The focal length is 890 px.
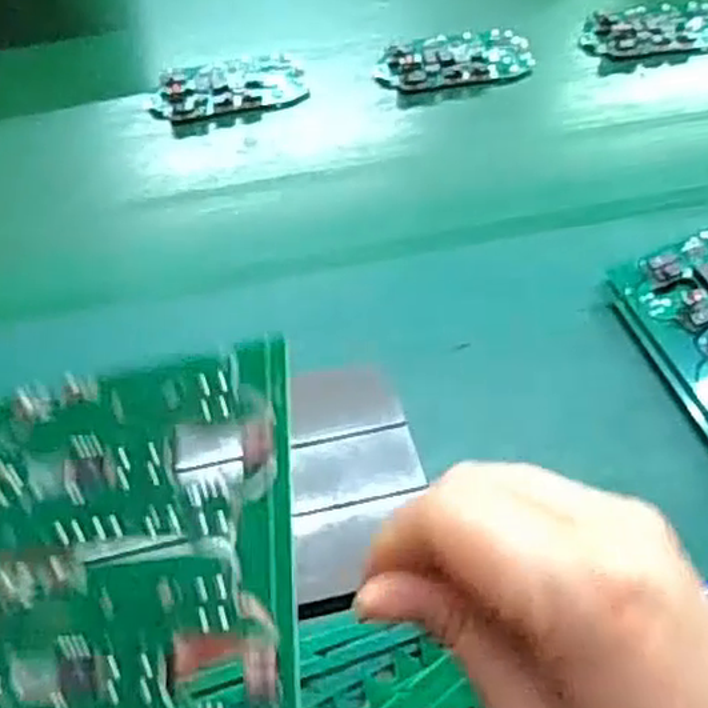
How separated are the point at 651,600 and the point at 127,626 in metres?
0.118

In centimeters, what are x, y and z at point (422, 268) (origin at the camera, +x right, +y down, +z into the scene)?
(3.5, -4.6, 47.0)

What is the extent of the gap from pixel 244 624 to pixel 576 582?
0.073 m

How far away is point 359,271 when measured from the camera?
18.21 inches

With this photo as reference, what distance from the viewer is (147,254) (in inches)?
20.50

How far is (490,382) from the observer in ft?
1.400

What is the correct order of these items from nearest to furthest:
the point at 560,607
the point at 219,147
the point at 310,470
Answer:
1. the point at 560,607
2. the point at 310,470
3. the point at 219,147

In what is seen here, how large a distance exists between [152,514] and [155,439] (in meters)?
0.019

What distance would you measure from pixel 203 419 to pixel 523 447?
0.220m

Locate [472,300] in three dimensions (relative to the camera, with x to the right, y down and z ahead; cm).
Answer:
(5.9, -2.8, 45.9)

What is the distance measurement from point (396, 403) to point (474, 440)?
0.037 metres

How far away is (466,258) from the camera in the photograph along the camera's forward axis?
1.566 feet

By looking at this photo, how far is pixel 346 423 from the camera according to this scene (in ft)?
1.306

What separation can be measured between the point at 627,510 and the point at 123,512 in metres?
0.128

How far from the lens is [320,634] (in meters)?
0.356

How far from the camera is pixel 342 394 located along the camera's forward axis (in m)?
0.407

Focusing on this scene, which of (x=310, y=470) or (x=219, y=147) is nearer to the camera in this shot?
(x=310, y=470)

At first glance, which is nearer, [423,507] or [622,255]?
[423,507]

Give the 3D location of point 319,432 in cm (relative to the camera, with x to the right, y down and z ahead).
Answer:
(-1.6, 3.3, 39.3)

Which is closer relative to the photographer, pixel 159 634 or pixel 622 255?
pixel 159 634

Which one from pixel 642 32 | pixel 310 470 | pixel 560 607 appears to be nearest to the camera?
pixel 560 607

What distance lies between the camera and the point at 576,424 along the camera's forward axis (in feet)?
1.381

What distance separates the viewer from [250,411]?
217 millimetres
